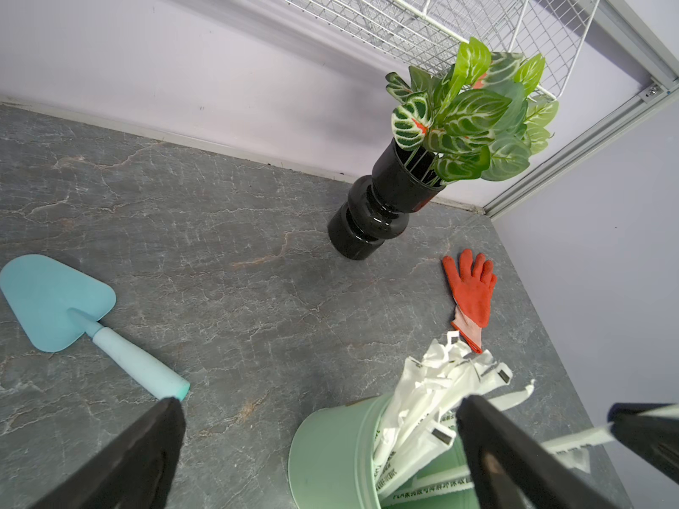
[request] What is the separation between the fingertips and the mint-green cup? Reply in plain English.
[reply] The mint-green cup is 18.2 centimeters away.
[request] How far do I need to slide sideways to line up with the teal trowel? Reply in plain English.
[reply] Approximately 25.2 centimeters to the left.
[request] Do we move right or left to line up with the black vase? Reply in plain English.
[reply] Should be right.
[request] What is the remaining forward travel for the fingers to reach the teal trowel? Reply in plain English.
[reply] Something like 16.8 centimeters.
